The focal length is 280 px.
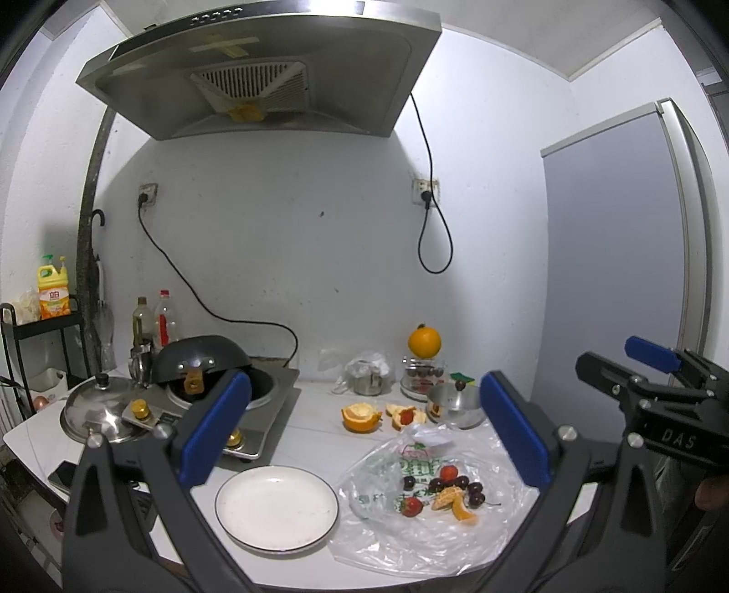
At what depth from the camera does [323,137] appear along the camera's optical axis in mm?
822

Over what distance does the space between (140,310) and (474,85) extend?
1531mm

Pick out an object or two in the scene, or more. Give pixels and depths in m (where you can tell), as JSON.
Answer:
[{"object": "empty white plate", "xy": [276, 506], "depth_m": 0.323}, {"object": "wok", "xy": [200, 361], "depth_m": 0.555}, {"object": "lid", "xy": [98, 406]}, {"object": "strawberry", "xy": [405, 416], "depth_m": 0.617}, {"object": "small steel pot", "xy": [456, 403], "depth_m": 0.604}, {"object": "whole orange", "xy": [424, 342], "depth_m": 0.751}]

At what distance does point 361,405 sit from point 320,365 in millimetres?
267

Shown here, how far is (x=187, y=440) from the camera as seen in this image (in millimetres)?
64

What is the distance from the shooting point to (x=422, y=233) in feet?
2.888

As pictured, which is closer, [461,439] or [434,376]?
[461,439]

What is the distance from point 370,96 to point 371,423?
32.44 inches

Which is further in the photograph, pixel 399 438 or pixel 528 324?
pixel 528 324

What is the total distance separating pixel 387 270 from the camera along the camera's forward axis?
2.882 feet

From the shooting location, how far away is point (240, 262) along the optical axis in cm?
82.6

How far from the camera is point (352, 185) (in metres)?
0.846

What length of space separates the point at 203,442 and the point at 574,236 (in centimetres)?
86.1

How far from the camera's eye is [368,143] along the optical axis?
840 millimetres

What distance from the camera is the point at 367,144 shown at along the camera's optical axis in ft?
2.754

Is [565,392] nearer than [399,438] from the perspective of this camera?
No

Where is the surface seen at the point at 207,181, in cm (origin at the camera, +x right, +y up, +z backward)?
(-52.5, 38.5, -78.9)

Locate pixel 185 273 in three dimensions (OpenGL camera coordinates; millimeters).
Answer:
(-595, 71, -804)
